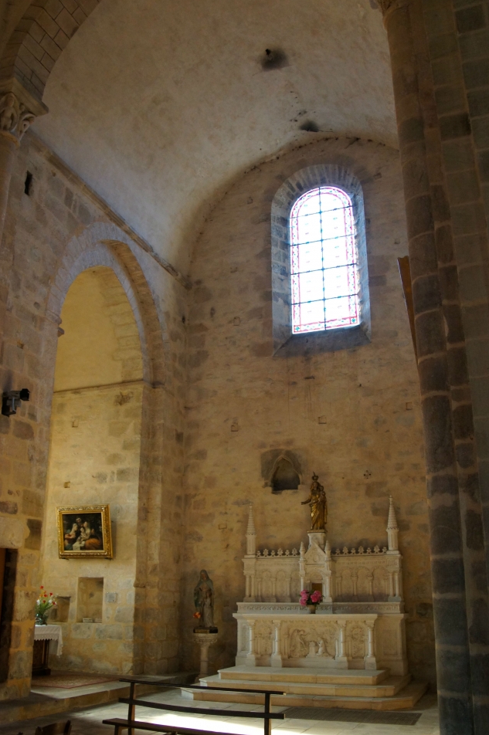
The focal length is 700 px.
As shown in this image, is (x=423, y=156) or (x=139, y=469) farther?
(x=139, y=469)

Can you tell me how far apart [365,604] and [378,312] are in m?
4.94

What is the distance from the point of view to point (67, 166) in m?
10.3

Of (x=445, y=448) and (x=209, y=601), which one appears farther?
(x=209, y=601)

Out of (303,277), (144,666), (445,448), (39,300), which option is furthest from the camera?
(303,277)

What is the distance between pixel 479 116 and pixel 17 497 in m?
6.59

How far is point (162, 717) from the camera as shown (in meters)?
8.33

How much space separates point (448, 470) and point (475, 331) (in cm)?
97

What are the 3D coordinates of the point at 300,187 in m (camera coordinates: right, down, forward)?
(1.12, -3.64, 14.24)

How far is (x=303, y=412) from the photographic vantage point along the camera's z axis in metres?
12.4

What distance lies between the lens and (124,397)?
12.3 meters

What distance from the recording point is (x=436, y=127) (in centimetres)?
559

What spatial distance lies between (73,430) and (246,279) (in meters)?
4.39

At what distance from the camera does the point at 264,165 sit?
14.3 m

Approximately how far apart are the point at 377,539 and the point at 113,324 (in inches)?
228

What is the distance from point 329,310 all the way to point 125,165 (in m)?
4.54

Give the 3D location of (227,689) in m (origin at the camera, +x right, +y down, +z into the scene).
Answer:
(-0.14, 2.72, 5.84)

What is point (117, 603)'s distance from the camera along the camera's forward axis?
11.2 metres

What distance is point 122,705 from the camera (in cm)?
906

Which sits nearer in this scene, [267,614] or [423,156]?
[423,156]

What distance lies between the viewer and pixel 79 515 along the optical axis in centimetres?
1178

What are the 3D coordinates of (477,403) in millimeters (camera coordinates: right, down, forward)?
(1462, 226, 4390)

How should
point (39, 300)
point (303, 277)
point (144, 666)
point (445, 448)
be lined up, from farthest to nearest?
1. point (303, 277)
2. point (144, 666)
3. point (39, 300)
4. point (445, 448)
